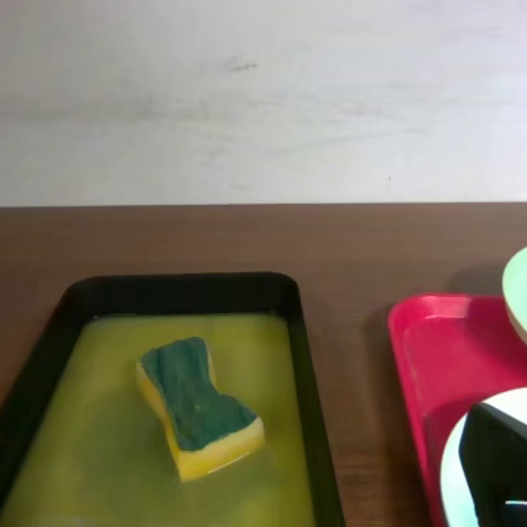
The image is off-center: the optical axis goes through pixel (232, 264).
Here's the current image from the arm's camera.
**Question:** Taking the camera as the origin, where is the sponge? Express it as x, y, z in cm along x right, y down, z forward.
**Answer:** [-0.9, 9.5, 27.0]

